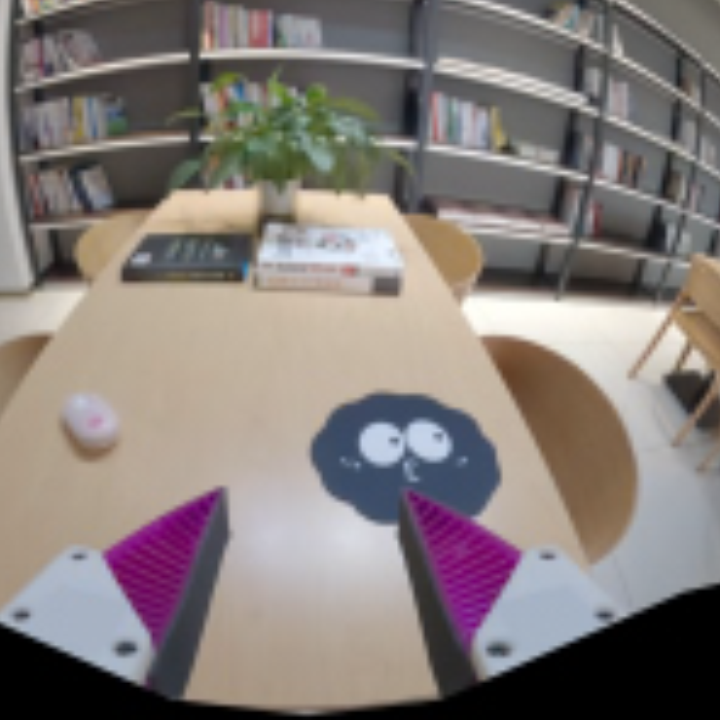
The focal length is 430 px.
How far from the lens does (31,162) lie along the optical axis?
1.747 metres

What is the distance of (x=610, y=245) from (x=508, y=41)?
1472 mm

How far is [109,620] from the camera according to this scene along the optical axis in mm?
68

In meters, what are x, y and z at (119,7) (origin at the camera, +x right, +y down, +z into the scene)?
(-1.243, -1.914, 1.396)

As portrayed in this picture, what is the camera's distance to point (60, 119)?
5.184 feet

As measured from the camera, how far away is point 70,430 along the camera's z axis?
0.429 meters

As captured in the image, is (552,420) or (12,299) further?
(12,299)

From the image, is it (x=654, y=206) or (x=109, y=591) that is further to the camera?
(x=654, y=206)

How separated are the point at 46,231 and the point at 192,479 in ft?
8.710

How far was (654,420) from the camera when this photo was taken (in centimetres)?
175.5

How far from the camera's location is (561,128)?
7.164ft

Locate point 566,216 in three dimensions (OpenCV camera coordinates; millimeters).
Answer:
(1375, -894, 2425)

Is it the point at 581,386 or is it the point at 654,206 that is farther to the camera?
the point at 654,206

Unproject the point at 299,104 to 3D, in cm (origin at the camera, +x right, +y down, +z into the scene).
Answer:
(-11.9, -55.3, 80.0)

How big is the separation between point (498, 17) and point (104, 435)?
8.542ft

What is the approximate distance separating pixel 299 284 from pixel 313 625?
579 mm

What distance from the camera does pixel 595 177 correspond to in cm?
214.6

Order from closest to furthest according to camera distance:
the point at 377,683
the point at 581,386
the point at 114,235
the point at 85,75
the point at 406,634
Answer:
the point at 377,683, the point at 406,634, the point at 581,386, the point at 114,235, the point at 85,75

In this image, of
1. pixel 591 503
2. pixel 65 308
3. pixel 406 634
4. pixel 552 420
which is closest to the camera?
pixel 406 634

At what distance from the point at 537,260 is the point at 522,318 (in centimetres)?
71.8

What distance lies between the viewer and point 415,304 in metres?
0.771

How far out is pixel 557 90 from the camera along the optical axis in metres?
1.759

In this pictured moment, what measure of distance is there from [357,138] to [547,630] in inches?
33.36
